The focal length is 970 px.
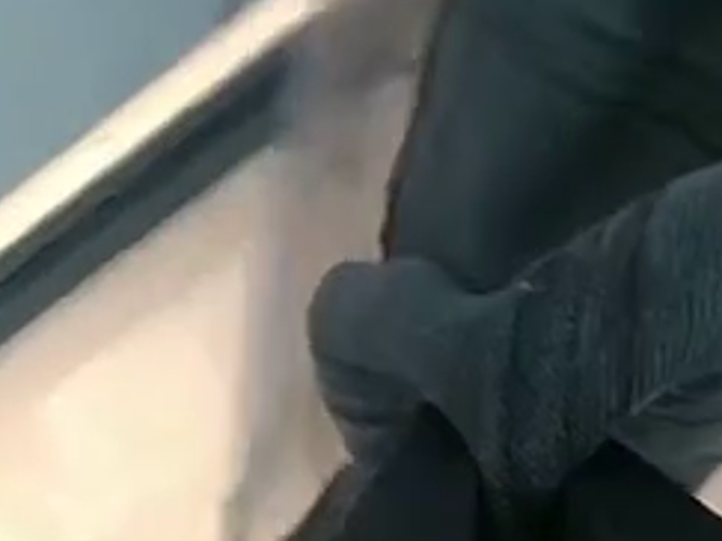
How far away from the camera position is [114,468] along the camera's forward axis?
0.976 ft

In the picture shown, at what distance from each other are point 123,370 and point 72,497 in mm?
43

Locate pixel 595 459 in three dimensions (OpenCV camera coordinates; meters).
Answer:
(0.022, 0.017, 0.088)

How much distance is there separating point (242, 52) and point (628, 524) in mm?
229

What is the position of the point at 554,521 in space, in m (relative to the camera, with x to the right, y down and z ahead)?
(0.017, 0.022, 0.085)

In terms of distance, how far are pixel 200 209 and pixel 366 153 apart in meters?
0.05

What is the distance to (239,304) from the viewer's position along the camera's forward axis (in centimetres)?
29.4

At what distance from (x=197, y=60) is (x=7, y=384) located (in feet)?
0.37

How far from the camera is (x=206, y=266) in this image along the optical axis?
292mm

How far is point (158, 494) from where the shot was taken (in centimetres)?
29.9

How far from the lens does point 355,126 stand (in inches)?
11.28

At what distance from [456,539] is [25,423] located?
9.80 inches

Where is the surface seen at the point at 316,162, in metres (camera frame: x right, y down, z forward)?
(-0.013, -0.032, 0.288)

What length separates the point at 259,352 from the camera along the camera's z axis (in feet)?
0.97

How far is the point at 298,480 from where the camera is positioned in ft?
0.97

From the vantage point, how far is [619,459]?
0.290 ft

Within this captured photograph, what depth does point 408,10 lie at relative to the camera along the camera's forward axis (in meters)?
0.28
